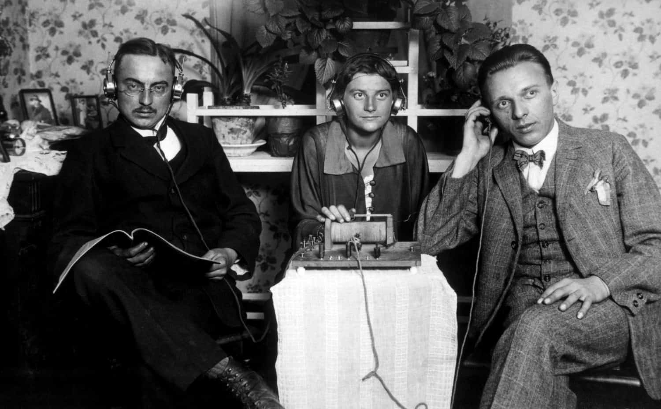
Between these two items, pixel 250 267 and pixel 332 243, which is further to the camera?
pixel 250 267

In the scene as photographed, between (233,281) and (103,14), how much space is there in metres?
2.01

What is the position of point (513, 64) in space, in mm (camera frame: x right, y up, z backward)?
(690, 527, -2297)

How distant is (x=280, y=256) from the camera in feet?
12.8

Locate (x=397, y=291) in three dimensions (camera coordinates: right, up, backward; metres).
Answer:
(0.20, -0.26, -1.79)

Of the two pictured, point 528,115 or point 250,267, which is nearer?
point 528,115

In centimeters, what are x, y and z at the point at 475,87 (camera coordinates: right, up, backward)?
(73, 59, -306)

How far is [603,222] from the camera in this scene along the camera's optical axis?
221cm

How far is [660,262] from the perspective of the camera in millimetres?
2105

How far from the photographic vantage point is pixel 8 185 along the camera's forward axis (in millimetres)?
2627

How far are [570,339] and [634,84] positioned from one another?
213 centimetres

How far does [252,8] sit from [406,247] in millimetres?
1611

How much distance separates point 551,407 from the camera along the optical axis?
1.87 meters

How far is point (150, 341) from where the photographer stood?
2.14m

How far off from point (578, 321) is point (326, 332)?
2.71ft

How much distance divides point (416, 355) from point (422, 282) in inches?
8.7

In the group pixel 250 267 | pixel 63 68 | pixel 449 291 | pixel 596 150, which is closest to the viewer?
pixel 449 291

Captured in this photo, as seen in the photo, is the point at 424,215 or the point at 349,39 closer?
the point at 424,215

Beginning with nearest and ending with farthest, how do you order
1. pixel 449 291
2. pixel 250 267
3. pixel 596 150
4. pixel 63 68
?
pixel 449 291 → pixel 596 150 → pixel 250 267 → pixel 63 68

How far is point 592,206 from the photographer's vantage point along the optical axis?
7.29 feet

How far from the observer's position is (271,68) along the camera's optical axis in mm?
3502

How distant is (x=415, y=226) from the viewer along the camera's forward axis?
7.99 ft

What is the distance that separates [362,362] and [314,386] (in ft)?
0.53
